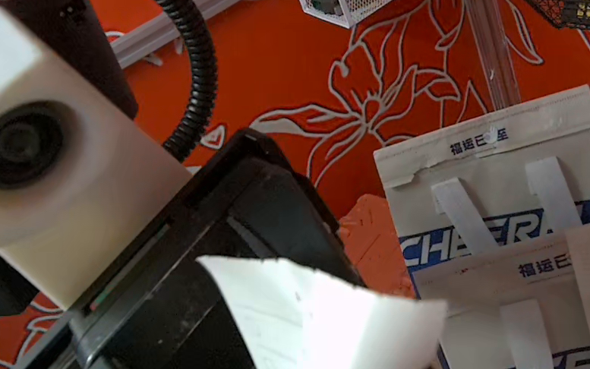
Say how far the surface at (87, 121) is from the surface at (479, 357). Use cm. Number only.

34.2

Measure how far the surface at (67, 90) and the surface at (500, 22) are from each other. Use cm. Number only.

85.4

Range to the surface at (128, 254) (cm)? Number only.

16.5

Find out if the surface at (140, 336) is farther than 27 centimeters from the camera

No

